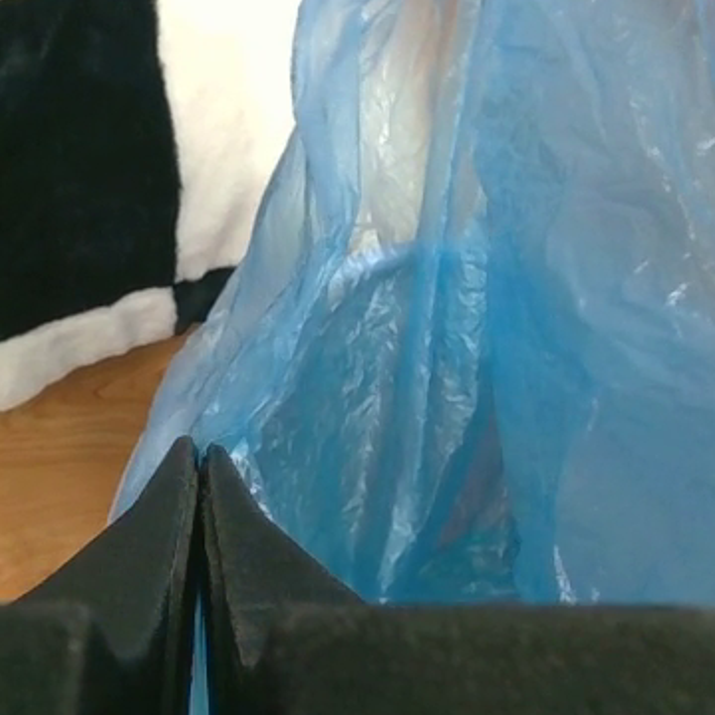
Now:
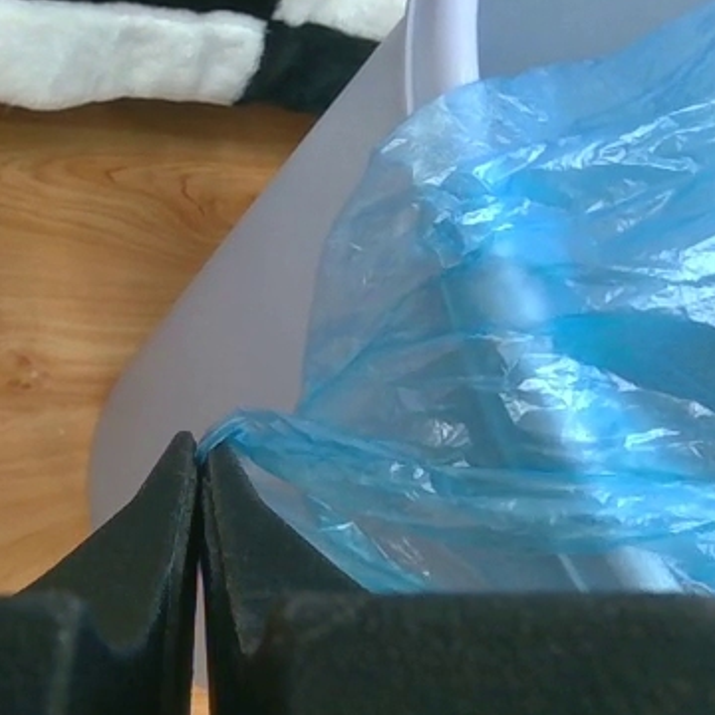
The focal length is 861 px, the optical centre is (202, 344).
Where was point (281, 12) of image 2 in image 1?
[181, 276]
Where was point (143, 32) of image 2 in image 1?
[69, 333]
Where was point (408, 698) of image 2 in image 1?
on the gripper
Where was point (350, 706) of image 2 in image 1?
on the gripper
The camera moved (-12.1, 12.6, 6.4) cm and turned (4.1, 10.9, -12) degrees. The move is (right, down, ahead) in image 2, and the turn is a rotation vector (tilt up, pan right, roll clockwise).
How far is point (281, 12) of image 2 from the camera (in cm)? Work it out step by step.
Match in image 1: (181, 276)
Lens distortion: small
With the camera's turn undone = (181, 276) rotated by (-4.1, -10.9, 12) degrees = (24, 316)
Shift in y = 316 - 12 = 304 px
Pixels from centre = 316 - 344 = -28 px
Depth = (focal length · move down - pixels from centre · move ahead) / shift = (861 · 12.6 - (-28) · 6.4) / 304 = (10848.6 - (-179.2)) / 304 = 11027.8 / 304 = 36.3 cm
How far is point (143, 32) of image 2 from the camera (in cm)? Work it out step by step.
Match in image 1: (69, 333)
Lens distortion: small
With the camera's turn undone = (69, 333) rotated by (-4.1, -10.9, 12) degrees = (-106, 349)
Shift in y = 349 - 32 = 317 px
Pixels from centre = 349 - 344 = 5 px
Depth = (focal length · move down - pixels from centre · move ahead) / shift = (861 · 12.6 - 5 · 6.4) / 317 = (10848.6 - 32) / 317 = 10816.6 / 317 = 34.1 cm
